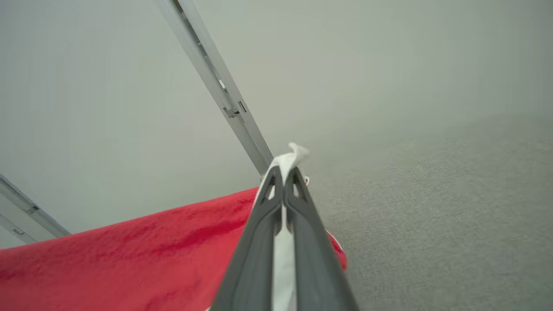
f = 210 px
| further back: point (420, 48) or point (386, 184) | Point (420, 48). |
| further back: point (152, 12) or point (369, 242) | Point (152, 12). |
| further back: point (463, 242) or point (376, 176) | Point (376, 176). |
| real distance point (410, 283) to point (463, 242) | 6.7 cm. |
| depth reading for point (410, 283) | 19.0 cm. |
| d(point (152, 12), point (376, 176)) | 63.8 cm. |
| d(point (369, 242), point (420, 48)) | 53.5 cm. |
